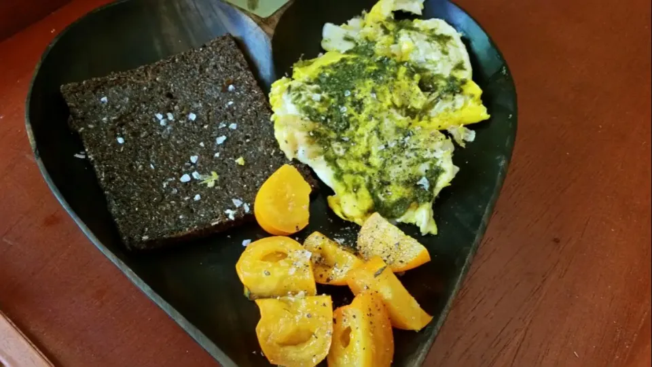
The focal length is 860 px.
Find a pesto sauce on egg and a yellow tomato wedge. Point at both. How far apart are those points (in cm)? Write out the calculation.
Pesto sauce on egg: pixel (380, 115), depth ≈ 45.1 cm
Yellow tomato wedge: pixel (388, 293), depth ≈ 39.1 cm
Offset across the image ≈ 8.6 cm
Depth offset = 45.1 - 39.1 = 6.0 cm
Total distance = sqrt(offset across the image^2 + depth offset^2) = sqrt(8.6^2 + 6.0^2) = 10.5 cm
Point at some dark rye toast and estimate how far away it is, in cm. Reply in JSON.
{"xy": [177, 143], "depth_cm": 44.1}
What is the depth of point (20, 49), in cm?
47.9
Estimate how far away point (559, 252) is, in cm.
46.8
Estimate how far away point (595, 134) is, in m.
0.514
